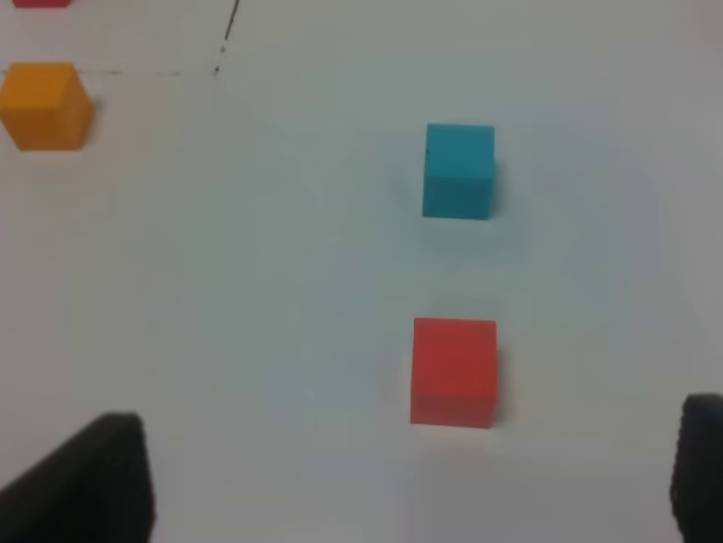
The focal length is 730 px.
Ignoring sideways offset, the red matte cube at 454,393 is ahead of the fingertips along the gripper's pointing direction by 18.9 cm.
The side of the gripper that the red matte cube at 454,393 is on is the right.
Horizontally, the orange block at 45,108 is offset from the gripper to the left.
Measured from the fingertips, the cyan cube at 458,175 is 30.5 cm away.
